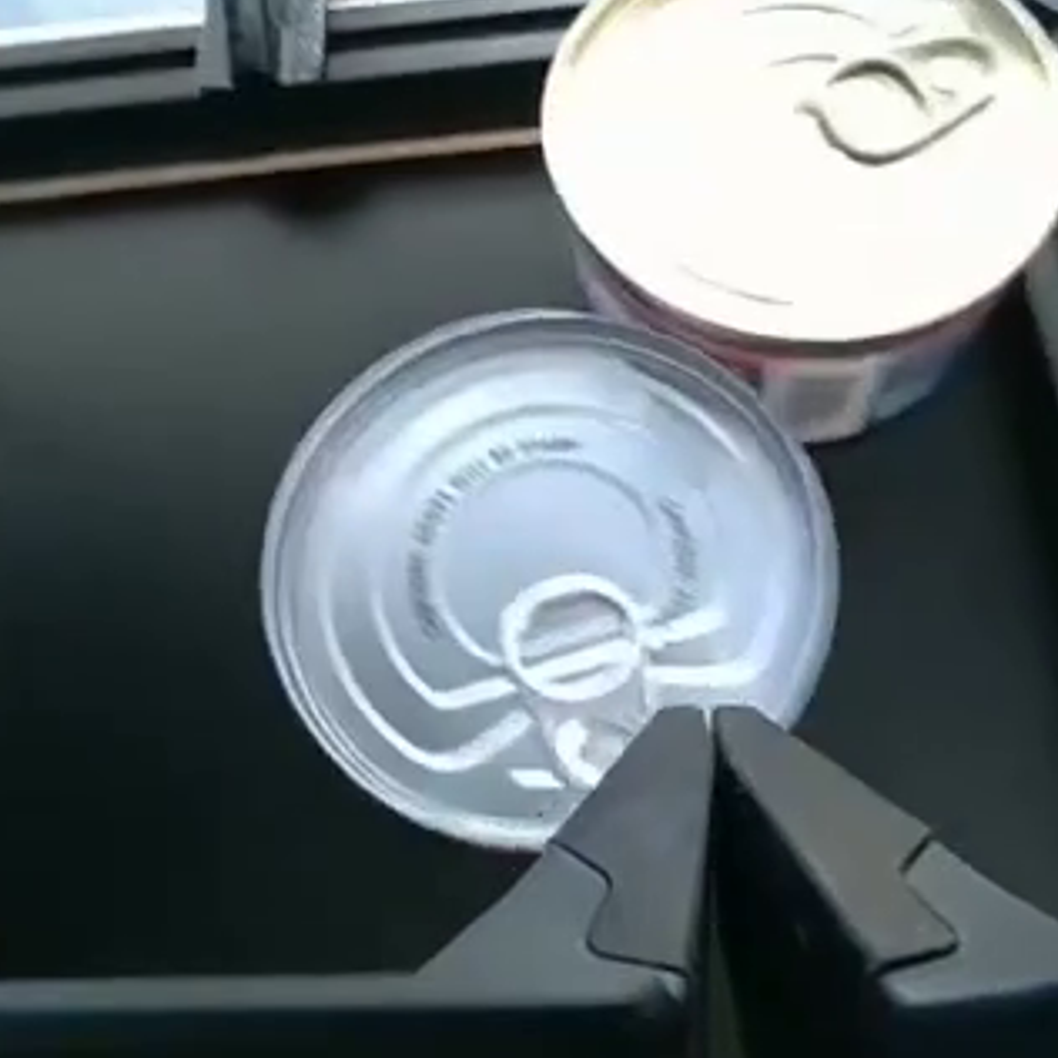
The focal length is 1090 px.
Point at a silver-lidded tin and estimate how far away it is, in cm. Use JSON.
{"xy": [547, 580], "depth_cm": 15.7}
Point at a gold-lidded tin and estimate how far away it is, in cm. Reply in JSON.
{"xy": [811, 145], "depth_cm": 17.5}
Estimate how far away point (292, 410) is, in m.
0.21
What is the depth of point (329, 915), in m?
0.18
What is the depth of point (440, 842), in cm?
18.2
